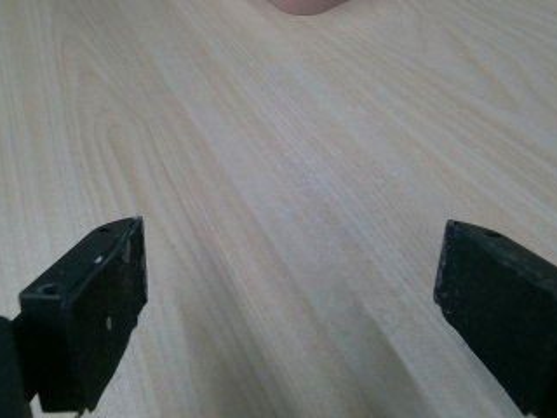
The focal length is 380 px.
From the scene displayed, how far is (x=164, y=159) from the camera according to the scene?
0.170m

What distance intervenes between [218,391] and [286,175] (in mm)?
89

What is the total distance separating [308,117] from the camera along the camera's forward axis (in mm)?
182

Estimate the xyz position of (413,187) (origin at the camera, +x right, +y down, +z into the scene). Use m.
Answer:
(0.056, -0.009, 0.162)

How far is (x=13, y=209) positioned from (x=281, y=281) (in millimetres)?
120

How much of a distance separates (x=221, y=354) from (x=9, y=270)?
0.299 feet

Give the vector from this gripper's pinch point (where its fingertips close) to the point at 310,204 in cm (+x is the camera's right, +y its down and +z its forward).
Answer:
(1.2, -0.8, 4.4)

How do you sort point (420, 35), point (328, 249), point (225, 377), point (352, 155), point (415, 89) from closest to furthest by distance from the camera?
1. point (225, 377)
2. point (328, 249)
3. point (352, 155)
4. point (415, 89)
5. point (420, 35)

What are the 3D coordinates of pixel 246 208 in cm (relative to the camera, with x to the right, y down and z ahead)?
(-1.3, 0.0, 15.6)

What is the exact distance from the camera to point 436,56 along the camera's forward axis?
0.672 ft

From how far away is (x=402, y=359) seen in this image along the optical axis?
126 millimetres

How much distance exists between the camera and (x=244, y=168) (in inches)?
6.56

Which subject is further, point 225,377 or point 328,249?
point 328,249

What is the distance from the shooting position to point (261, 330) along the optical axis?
0.130m

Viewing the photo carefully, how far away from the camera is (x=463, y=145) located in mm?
173

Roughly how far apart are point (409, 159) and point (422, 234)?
3.7 centimetres

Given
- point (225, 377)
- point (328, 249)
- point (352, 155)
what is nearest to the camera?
point (225, 377)

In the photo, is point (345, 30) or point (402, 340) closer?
point (402, 340)

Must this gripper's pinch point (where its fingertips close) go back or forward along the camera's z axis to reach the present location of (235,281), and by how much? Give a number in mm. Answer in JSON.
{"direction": "forward", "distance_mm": 27}

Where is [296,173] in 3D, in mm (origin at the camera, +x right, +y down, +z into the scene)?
(8, -15, 165)

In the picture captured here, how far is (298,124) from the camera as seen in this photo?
0.590ft

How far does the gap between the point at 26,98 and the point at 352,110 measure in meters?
0.171

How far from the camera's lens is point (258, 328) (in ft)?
0.429

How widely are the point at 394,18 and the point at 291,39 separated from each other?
62 millimetres

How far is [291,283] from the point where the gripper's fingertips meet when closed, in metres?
0.034

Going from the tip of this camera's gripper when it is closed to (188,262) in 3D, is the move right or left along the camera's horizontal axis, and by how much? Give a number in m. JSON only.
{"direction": "left", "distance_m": 0.036}
